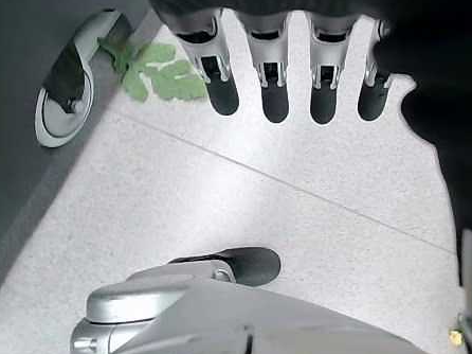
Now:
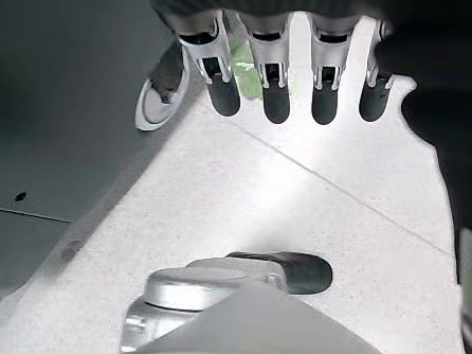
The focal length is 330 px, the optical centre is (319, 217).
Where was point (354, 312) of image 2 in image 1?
[307, 293]
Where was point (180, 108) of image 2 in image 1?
[90, 118]
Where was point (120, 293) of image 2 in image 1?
[56, 323]
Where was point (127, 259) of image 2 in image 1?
[57, 286]
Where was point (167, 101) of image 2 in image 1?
[72, 111]
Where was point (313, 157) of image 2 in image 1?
[243, 150]
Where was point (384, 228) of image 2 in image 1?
[324, 209]
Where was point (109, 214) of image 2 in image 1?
[28, 243]
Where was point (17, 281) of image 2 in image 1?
out of view
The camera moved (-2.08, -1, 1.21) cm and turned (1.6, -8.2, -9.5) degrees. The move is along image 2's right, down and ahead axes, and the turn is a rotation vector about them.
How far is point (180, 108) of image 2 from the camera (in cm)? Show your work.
Match in image 1: (90, 118)
Lens distortion: small
Corrected for the turn = (90, 118) rotated by (-1.6, 8.2, 9.5) degrees = (172, 106)
Parallax in x = 172 - 180 = -8 px, too small to triangulate
Depth by eye ≈ 65.4 cm
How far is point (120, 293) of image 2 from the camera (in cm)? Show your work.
Match in image 1: (56, 323)
Lens distortion: small
Corrected for the turn = (56, 323) rotated by (-1.6, 8.2, 9.5) degrees = (111, 285)
Parallax in x = 111 - 120 = -9 px, too small to triangulate
Depth by eye ≈ 53.8 cm
